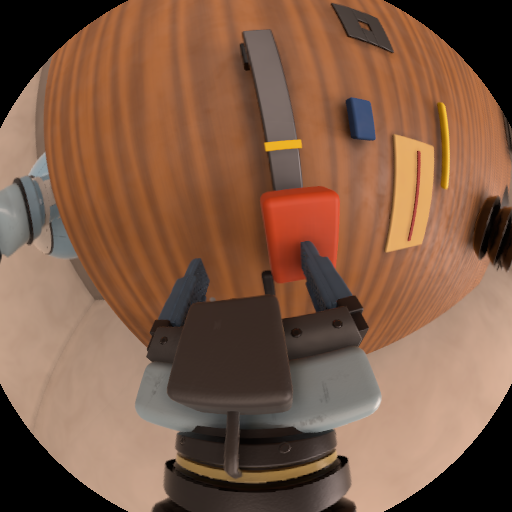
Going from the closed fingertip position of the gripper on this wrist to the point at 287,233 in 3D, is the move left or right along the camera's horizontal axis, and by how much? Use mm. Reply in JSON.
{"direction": "right", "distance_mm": 30}

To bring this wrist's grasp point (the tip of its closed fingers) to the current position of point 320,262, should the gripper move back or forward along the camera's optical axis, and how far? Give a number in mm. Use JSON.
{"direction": "back", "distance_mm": 43}

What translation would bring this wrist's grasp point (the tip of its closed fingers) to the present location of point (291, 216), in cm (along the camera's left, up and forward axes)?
(-3.3, 3.8, -2.2)

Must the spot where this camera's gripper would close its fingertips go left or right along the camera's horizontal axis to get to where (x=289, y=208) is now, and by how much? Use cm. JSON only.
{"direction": "right", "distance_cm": 3.0}

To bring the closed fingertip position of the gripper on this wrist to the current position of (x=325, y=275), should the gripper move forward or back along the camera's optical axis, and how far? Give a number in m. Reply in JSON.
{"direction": "back", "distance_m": 0.055}

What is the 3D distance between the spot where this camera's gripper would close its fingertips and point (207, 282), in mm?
47

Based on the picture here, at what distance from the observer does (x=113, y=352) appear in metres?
0.837

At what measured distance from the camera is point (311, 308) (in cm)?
34.3

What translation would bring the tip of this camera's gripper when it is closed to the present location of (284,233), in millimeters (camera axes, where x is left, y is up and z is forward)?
(-28, 25, -14)

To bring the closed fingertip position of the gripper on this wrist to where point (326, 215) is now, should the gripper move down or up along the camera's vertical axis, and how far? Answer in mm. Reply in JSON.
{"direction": "up", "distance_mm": 41}

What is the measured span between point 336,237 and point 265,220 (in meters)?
0.068

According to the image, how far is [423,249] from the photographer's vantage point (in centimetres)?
27.9

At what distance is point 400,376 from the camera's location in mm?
482

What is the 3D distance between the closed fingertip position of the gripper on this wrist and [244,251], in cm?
11.0

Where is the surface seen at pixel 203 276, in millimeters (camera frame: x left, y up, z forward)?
(48, -19, 152)

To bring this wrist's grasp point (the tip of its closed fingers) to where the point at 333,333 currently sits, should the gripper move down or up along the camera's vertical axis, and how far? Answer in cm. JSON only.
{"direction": "down", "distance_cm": 2.5}

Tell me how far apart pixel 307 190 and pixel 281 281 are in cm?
9.1

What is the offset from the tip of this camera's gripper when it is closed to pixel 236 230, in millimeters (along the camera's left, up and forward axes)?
(25, 43, 89)

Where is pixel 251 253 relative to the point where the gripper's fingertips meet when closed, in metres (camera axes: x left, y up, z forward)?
(0.003, 0.010, 0.110)

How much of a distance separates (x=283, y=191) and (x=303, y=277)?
0.086m
